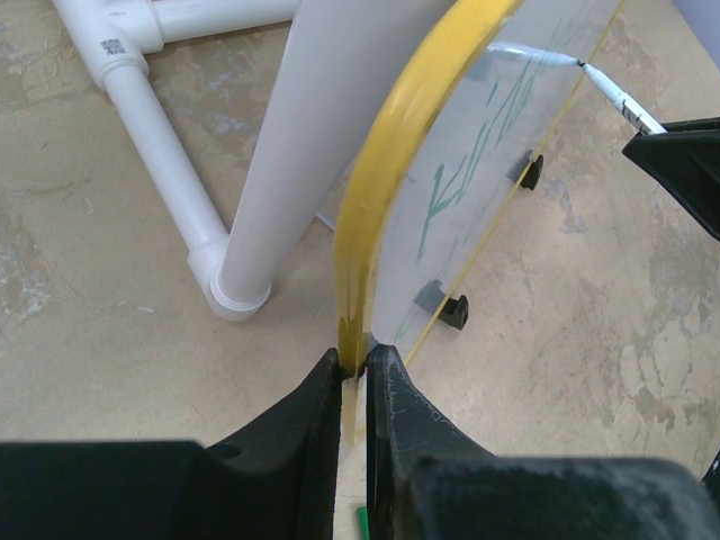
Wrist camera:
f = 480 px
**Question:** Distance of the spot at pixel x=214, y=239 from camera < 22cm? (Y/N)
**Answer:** N

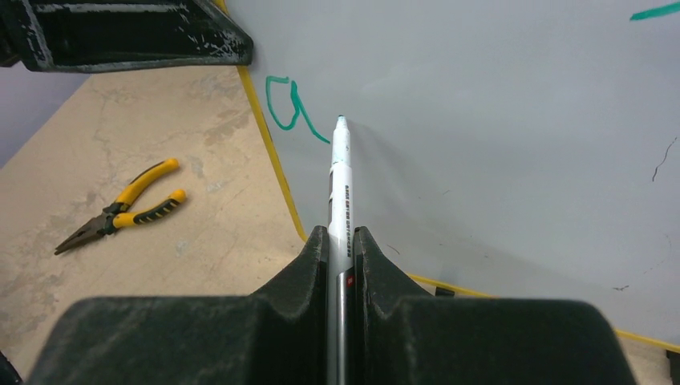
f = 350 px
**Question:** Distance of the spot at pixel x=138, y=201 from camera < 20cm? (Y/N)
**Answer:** N

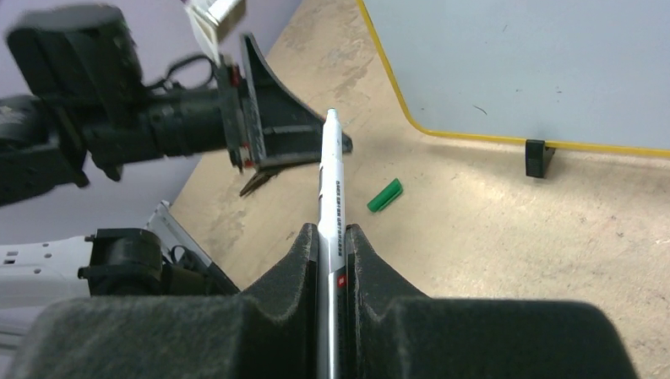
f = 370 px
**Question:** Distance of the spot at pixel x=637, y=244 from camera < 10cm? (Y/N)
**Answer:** N

